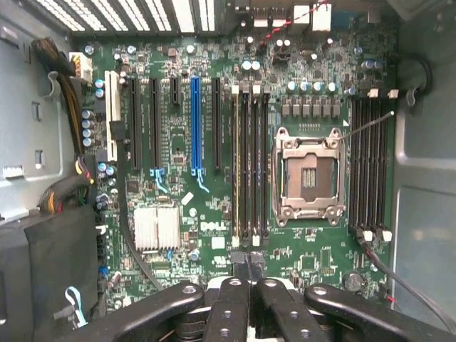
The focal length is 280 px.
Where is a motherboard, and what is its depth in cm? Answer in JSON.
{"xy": [244, 167], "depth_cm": 28.9}
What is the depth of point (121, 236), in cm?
29.4
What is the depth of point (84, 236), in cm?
24.5
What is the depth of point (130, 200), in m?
0.291
